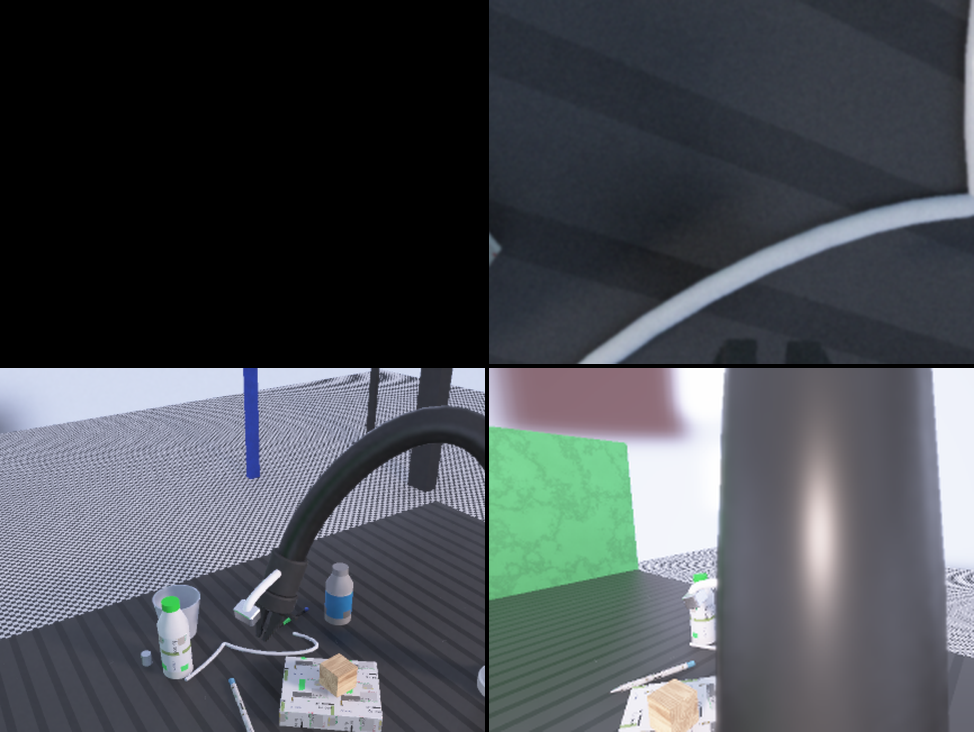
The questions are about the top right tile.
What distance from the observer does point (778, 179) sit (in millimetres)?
134

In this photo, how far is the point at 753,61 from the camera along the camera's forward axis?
0.125 m

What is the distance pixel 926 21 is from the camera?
129mm

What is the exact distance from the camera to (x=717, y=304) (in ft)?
0.465

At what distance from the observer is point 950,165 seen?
141 mm

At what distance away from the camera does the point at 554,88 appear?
4.71 inches

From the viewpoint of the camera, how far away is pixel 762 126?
13.0 centimetres

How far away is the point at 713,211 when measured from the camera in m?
0.134

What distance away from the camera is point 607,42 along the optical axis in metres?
0.119
